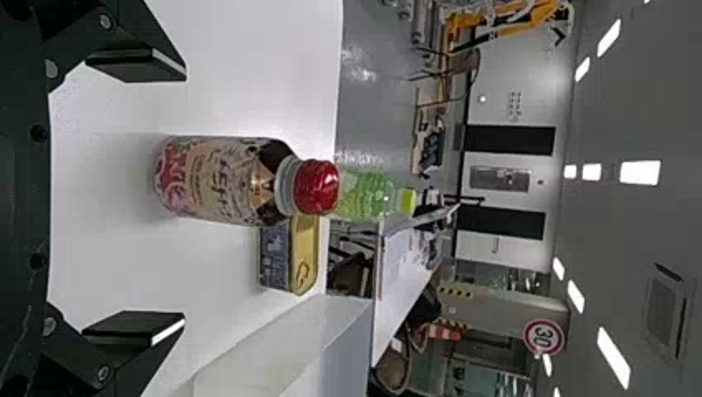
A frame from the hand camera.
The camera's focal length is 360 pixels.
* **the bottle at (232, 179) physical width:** 2.3 inches.
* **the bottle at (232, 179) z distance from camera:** 9.0 inches.
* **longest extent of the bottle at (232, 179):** 5.1 inches.
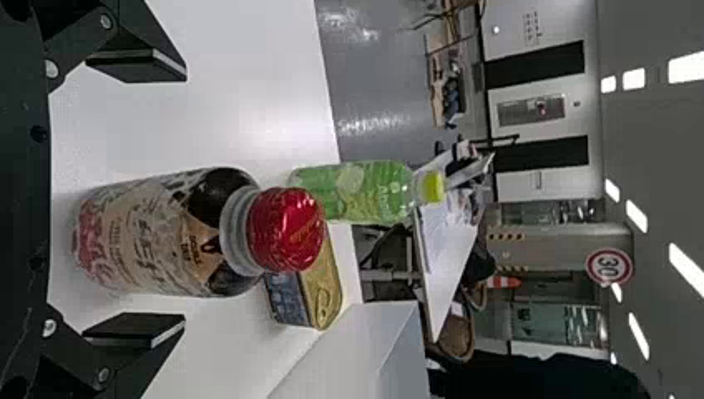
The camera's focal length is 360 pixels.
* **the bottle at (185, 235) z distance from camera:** 5.9 inches.
